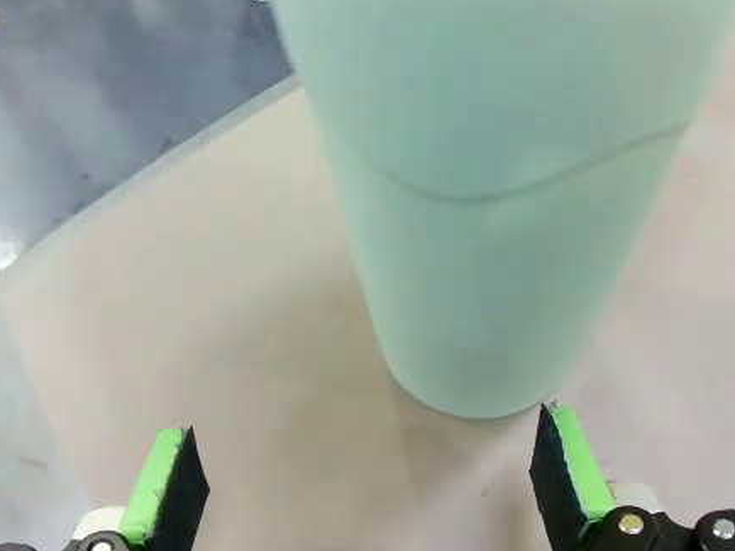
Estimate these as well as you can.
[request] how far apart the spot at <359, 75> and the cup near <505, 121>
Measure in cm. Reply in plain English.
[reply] The segment joining the spot at <359, 75> and the cup near <505, 121> has a length of 2.2 cm.
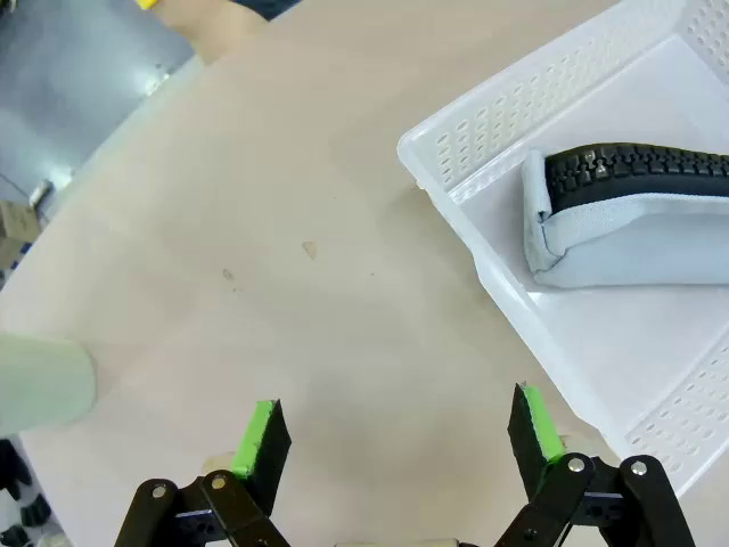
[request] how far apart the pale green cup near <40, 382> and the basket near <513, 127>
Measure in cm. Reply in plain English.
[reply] The segment joining the pale green cup near <40, 382> and the basket near <513, 127> has a length of 36.6 cm.
